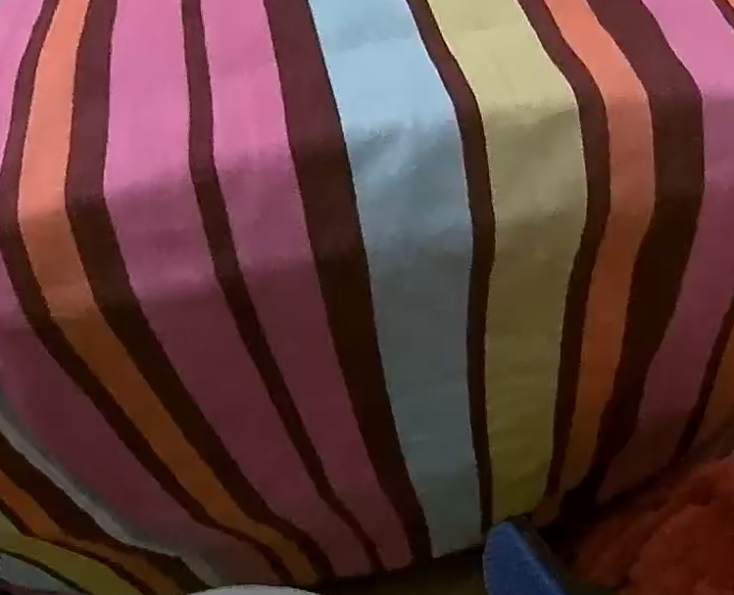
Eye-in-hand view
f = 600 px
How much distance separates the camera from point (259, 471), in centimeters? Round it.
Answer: Looking through the camera, point (259, 471) is about 25 centimeters away.
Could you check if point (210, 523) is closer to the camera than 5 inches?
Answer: no
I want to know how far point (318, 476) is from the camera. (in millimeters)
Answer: Relative to the camera, point (318, 476) sits at a depth of 267 millimeters.
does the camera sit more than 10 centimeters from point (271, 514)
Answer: yes
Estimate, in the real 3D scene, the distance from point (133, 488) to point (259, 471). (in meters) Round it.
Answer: A string stretched from point (133, 488) to point (259, 471) would measure 0.06 meters.
